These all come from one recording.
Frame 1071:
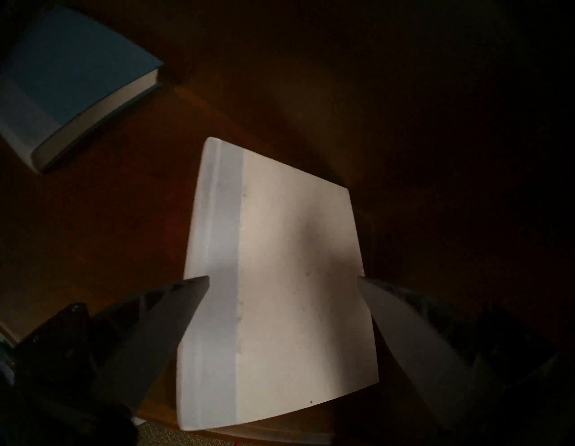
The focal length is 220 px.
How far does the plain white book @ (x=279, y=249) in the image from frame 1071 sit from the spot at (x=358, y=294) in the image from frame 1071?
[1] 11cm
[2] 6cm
1
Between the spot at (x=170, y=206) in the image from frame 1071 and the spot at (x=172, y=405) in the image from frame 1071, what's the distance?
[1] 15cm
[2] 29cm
1
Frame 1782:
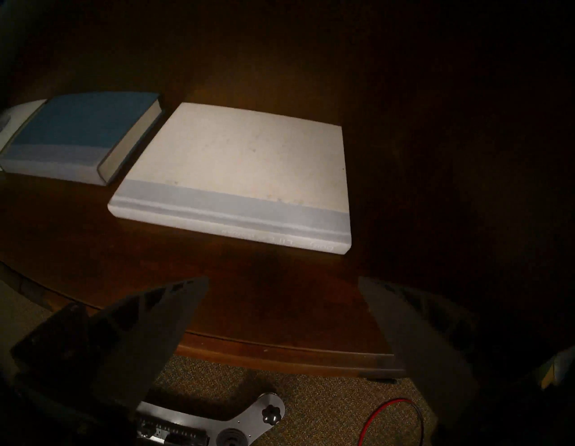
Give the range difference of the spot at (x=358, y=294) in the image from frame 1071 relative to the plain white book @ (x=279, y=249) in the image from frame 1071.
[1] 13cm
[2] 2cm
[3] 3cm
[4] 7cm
3
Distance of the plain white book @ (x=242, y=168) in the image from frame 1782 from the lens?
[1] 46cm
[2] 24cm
2
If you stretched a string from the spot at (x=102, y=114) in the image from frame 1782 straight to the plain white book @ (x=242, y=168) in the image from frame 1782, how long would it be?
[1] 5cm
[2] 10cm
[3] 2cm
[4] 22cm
4
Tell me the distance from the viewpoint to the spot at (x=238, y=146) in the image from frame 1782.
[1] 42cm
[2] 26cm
2
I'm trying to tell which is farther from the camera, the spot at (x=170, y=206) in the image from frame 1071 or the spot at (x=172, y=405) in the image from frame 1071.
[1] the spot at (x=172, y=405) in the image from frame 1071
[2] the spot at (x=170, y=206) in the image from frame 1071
2
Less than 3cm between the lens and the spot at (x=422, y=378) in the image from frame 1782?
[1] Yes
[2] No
2
